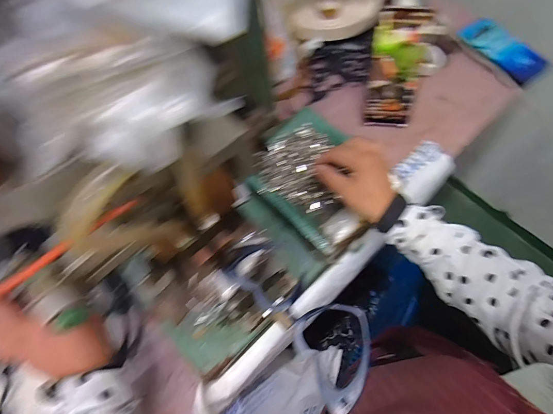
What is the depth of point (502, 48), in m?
0.55
